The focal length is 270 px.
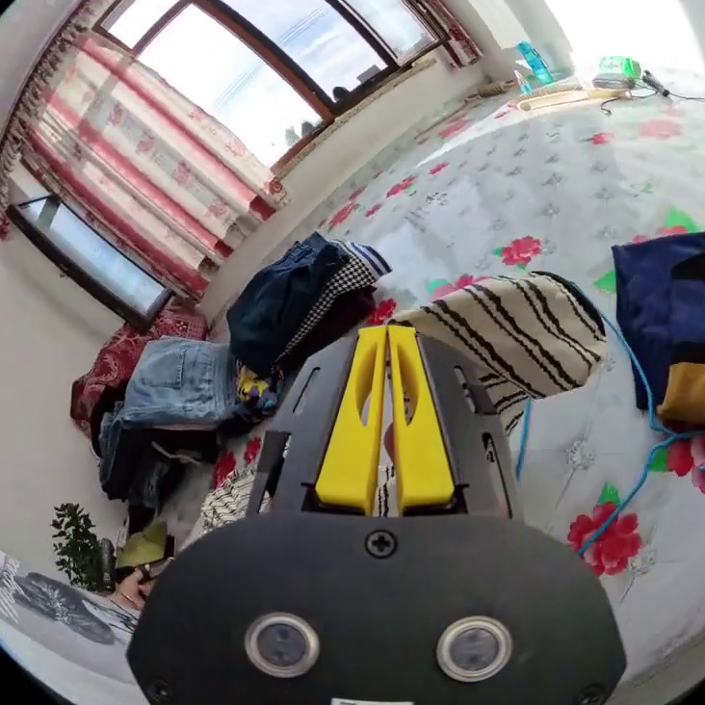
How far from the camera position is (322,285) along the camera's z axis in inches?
20.49

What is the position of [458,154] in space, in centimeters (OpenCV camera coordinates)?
(36.6, -69.2, 74.3)

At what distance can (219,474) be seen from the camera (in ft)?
2.213

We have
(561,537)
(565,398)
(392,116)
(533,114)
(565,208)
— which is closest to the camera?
(561,537)

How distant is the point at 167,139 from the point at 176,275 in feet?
2.587

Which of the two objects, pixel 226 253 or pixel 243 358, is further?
pixel 226 253

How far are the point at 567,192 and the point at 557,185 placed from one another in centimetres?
3.9

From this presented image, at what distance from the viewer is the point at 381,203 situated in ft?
2.982

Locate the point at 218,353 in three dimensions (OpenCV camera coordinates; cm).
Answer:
(-37.7, 0.8, 71.0)

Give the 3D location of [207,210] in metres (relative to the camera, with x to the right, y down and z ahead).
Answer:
(-0.813, -0.760, 1.246)

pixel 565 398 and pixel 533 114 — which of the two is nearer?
pixel 565 398

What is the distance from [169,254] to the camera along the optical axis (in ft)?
4.355

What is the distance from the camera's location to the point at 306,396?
0.086m

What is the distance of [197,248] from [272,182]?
0.564 m

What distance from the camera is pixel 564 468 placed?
0.698 ft

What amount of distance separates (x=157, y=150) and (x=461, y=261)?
1.599 m

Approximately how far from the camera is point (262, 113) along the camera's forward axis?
112.5cm

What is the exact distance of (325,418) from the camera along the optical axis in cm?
7.9

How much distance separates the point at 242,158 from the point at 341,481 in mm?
1568

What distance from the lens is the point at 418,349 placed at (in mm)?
101

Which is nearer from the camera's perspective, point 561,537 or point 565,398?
point 561,537

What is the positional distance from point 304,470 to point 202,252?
1668 mm

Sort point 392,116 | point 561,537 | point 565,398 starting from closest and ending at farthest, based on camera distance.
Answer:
point 561,537, point 565,398, point 392,116
